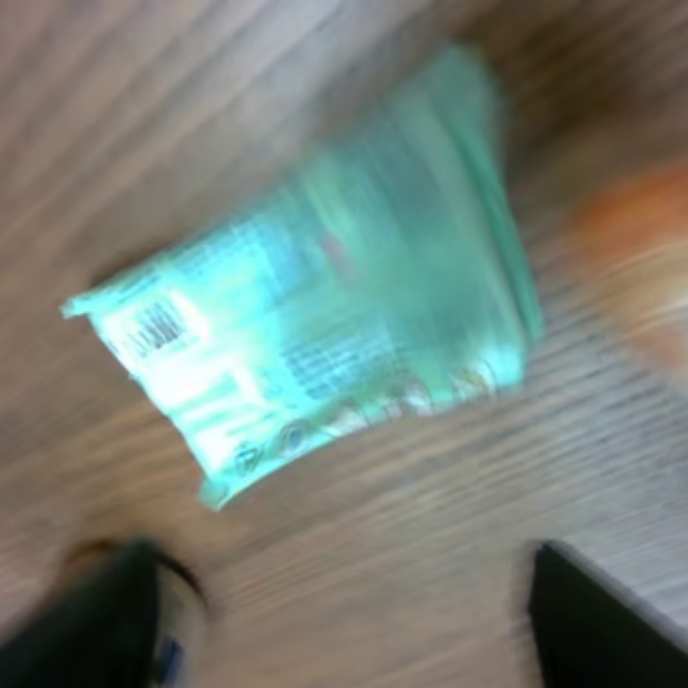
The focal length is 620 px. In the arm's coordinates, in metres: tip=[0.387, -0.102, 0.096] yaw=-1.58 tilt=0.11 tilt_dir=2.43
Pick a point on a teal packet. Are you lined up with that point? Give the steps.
Teal packet: at (337, 318)
Going straight down, the gripper lands at: (372, 327)
Gap right in the picture ≈ -0.010 m
Gap up in the picture ≈ 0.002 m
Picture right, in the arm's axes = (cos(yaw), sin(yaw)) = (cos(-1.58), sin(-1.58)) = (-0.009, -1.000)
Picture up, in the arm's axes = (-sin(yaw), cos(yaw)) = (1.000, -0.009)
Move = gap right × picture right + gap up × picture up = -0.010 × (-0.009, -1.000) + 0.002 × (1.000, -0.009) = (0.002, 0.010) m
Goal = tip + move = (0.387, -0.102) + (0.002, 0.010) = (0.389, -0.092) m
Length of the move = √(0.002² + 0.010²) = 0.010 m
Lined up (within 0.02 m)? 0.010 < 0.02, so yes
